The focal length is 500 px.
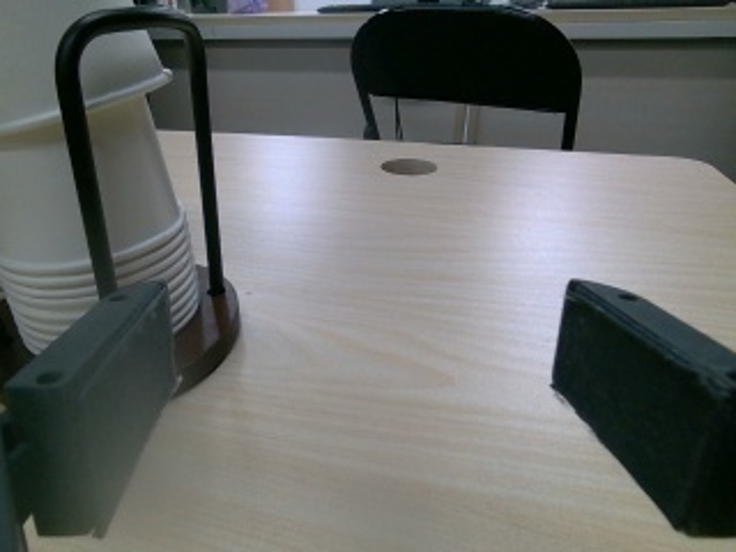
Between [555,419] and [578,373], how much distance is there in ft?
0.371

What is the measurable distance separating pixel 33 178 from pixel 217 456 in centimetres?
10.9

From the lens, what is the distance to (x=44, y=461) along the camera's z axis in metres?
0.062

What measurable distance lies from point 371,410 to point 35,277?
128 millimetres

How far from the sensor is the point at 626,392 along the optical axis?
0.073m

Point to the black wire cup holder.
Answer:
(139, 150)

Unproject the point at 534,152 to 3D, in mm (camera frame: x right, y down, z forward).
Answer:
(156, -116, 488)

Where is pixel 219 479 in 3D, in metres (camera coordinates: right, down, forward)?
(-0.048, 0.065, 0.156)

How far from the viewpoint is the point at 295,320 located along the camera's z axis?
0.234 meters

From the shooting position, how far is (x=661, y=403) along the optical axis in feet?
0.221

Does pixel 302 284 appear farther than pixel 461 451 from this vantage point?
Yes

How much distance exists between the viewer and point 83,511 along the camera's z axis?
0.214 feet

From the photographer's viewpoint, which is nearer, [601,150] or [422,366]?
[422,366]

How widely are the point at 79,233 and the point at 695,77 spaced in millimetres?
1567

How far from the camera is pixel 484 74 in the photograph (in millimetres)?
920

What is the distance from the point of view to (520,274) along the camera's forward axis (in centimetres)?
27.9

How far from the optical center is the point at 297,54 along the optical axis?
1534mm
